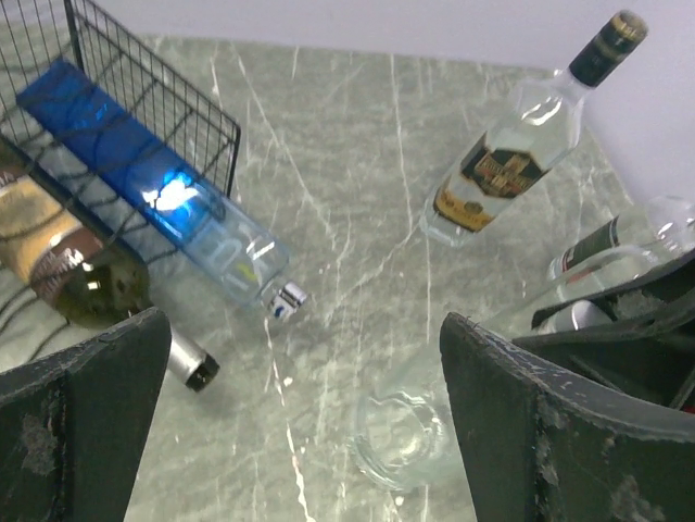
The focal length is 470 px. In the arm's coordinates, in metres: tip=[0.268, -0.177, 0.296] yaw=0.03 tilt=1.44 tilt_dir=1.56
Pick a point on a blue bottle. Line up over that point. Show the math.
Blue bottle: pixel (135, 175)
Going straight down, the gripper lands at: (203, 457)
Offset right in the picture ≈ -0.095 m
Offset up in the picture ≈ 0.206 m
Picture right, in the arm's axes = (cos(yaw), sin(yaw)) = (cos(0.03), sin(0.03)) = (1.000, 0.030)
Picture up, in the arm's axes = (-sin(yaw), cos(yaw)) = (-0.030, 1.000)
Move = offset right × picture right + offset up × picture up = -0.095 × (1.000, 0.030) + 0.206 × (-0.030, 1.000) = (-0.101, 0.203) m
New position = tip + move = (0.268, -0.177) + (-0.101, 0.203) = (0.167, 0.026) m
Distance to move = √((-0.101)² + 0.203²) = 0.227 m
Lined up to begin with (within 0.02 m)? 0.227 ≥ 0.02, so no
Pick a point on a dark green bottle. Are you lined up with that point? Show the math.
Dark green bottle: pixel (27, 233)
Going straight down, the gripper lands at: (203, 457)
Offset right in the picture ≈ -0.154 m
Offset up in the picture ≈ 0.131 m
Picture right, in the arm's axes = (cos(yaw), sin(yaw)) = (cos(0.03), sin(0.03)) = (1.000, 0.030)
Picture up, in the arm's axes = (-sin(yaw), cos(yaw)) = (-0.030, 1.000)
Move = offset right × picture right + offset up × picture up = -0.154 × (1.000, 0.030) + 0.131 × (-0.030, 1.000) = (-0.158, 0.126) m
New position = tip + move = (0.268, -0.177) + (-0.158, 0.126) = (0.110, -0.051) m
Distance to move = √((-0.158)² + 0.126²) = 0.202 m
Lined up (within 0.02 m)? 0.202 ≥ 0.02, so no
